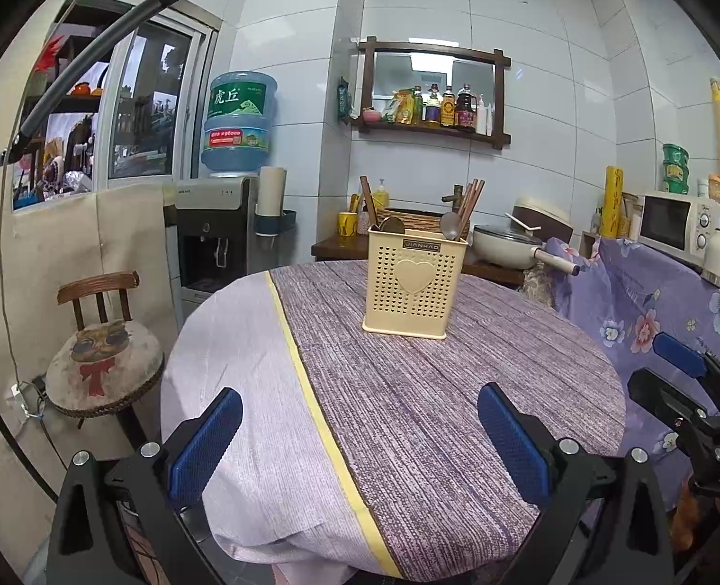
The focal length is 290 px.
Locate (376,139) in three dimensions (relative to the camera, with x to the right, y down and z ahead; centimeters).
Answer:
(8.4, -76.6, 131.1)

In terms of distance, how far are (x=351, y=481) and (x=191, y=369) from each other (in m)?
0.24

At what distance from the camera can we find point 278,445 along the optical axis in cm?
22.2

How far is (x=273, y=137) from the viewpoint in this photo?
1.01 metres

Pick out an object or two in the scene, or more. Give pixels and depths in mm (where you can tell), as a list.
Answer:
- yellow band [311, 393]
- metal spoon [451, 224]: 421 mm
- cat cushion [101, 360]
- water dispenser [217, 232]
- round table [406, 412]: 279 mm
- wooden spoon [393, 225]: 435 mm

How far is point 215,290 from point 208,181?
0.40 meters

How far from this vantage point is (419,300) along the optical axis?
1.382 feet

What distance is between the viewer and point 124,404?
371mm

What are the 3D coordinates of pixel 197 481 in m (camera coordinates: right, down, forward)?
(-0.047, 0.054, 0.061)

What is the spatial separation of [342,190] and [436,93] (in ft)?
2.23

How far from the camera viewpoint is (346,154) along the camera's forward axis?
130.2 centimetres

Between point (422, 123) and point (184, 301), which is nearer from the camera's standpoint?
point (184, 301)

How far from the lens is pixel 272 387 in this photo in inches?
11.74

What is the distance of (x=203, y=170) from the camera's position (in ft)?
3.19

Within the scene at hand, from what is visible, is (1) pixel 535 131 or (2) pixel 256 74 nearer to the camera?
(2) pixel 256 74

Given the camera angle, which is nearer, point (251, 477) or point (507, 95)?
point (251, 477)

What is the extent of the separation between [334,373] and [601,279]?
1.12 metres

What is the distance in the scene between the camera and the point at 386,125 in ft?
3.95
